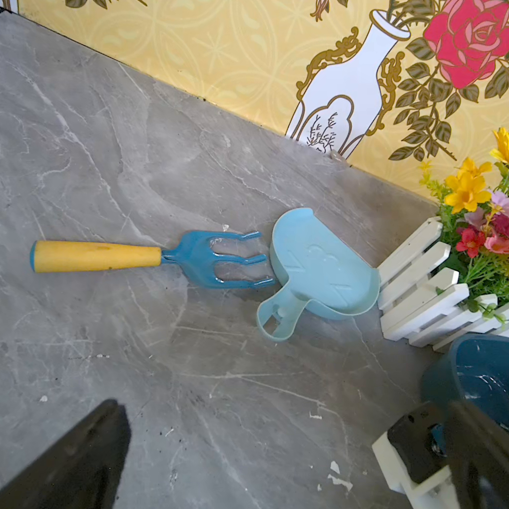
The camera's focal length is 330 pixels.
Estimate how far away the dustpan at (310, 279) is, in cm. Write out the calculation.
True size ≈ 13.5 cm
Opposite edges: (287, 212), (324, 317)
Apparent size = √((324 - 287)² + (317 - 212)²) = 111 px
Depth = focal length × true size / apparent size = 330 × 13.5 / 111 = 40.1 cm
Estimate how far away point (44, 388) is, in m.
0.242
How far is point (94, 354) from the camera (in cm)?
26.7
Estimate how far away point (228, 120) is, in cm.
52.4
